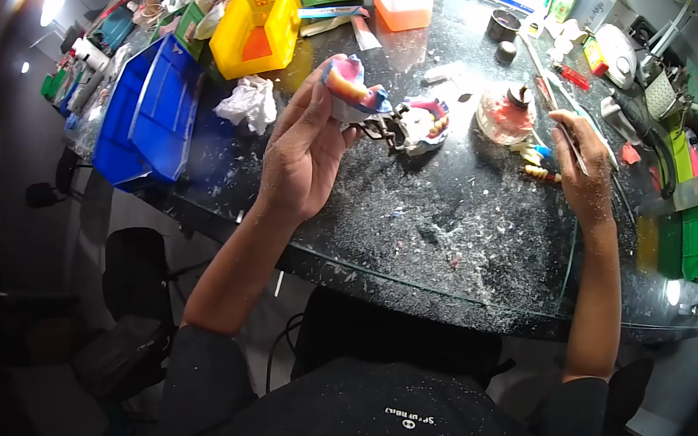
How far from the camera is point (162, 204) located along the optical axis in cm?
33.0

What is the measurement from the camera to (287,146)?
0.573ft

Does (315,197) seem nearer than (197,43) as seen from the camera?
Yes

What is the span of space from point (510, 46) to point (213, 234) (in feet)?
1.653

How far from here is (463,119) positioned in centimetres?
28.2

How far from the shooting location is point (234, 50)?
0.308 meters

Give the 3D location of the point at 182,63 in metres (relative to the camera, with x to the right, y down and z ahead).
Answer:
(-0.267, -0.237, 0.287)

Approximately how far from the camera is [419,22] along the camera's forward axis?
29.5cm

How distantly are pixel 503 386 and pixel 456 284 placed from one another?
1.113 meters

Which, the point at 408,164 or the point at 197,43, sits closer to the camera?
the point at 408,164

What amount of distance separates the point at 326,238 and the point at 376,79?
8.45 inches

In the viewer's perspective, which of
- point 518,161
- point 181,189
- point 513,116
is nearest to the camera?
point 513,116

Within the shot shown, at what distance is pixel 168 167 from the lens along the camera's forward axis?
288mm

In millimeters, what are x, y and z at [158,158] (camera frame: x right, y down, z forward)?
(-255, -75, 267)

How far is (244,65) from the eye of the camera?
293 millimetres

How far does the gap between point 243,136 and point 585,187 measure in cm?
42.1

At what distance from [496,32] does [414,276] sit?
0.383 m

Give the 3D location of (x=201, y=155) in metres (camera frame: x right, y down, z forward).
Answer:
(-0.218, -0.089, 0.325)

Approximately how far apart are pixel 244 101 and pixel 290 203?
0.637ft

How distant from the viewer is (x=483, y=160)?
0.895 feet

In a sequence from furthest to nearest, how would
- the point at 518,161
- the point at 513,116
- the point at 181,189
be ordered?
the point at 181,189, the point at 518,161, the point at 513,116

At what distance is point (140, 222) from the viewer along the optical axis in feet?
3.906
